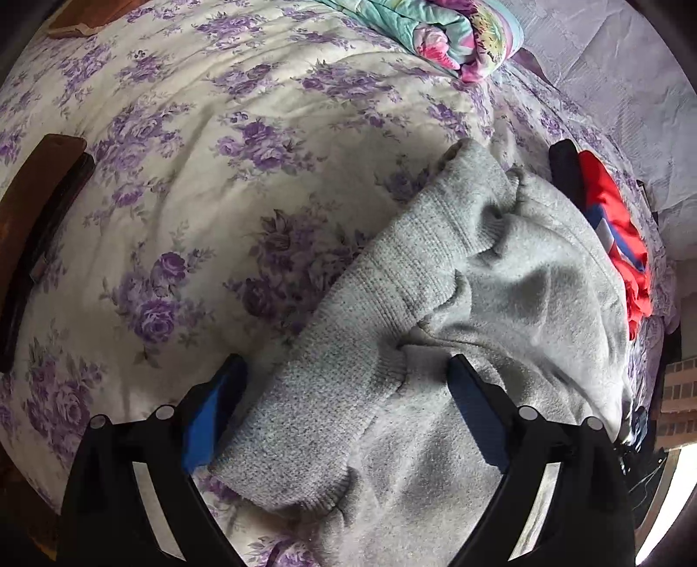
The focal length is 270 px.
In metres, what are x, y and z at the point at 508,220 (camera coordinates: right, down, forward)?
(0.082, -0.034, 0.115)

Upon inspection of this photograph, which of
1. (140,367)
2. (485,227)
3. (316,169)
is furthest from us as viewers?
(316,169)

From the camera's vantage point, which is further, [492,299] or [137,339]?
[492,299]

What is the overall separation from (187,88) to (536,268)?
256 millimetres

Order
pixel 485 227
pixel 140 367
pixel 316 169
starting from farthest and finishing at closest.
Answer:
pixel 316 169 → pixel 485 227 → pixel 140 367

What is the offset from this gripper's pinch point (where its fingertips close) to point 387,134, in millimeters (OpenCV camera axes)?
(28, -136, 26)

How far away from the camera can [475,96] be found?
0.22 metres

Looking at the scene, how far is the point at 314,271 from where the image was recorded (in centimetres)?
12.1

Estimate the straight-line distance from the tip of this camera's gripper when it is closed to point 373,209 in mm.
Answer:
78

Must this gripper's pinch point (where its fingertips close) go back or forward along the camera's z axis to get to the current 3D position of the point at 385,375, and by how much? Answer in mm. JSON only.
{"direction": "back", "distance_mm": 36}

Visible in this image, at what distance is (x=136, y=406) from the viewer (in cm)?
8.1

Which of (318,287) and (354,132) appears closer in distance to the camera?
(318,287)

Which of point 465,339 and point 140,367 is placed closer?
point 140,367

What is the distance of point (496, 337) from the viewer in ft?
0.41

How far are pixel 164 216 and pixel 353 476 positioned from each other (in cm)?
14.6

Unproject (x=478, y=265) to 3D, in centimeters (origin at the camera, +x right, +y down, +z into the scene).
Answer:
(6.5, -1.0, 12.1)

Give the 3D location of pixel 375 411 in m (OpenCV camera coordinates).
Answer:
(0.011, 0.048, 0.094)

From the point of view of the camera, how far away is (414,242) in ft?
0.35

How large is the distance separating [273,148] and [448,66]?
0.25m

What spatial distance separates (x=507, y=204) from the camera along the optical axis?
125 millimetres

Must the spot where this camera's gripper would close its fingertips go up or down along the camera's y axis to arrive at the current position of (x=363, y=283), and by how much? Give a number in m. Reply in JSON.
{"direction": "up", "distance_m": 0.036}

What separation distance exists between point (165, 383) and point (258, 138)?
138 millimetres

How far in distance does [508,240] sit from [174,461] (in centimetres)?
15.4

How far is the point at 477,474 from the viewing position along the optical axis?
9.9 centimetres

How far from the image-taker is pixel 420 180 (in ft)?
0.52

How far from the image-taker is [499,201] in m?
0.12

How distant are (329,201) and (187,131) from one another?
10.2cm
